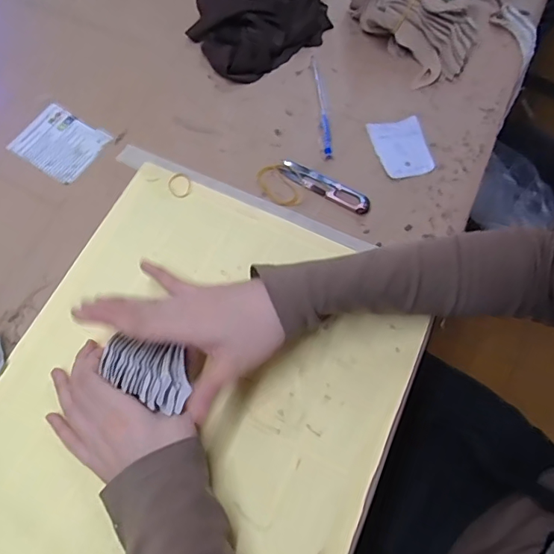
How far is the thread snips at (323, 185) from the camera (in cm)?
48.2
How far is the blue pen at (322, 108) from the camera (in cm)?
52.1
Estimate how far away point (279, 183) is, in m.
0.48
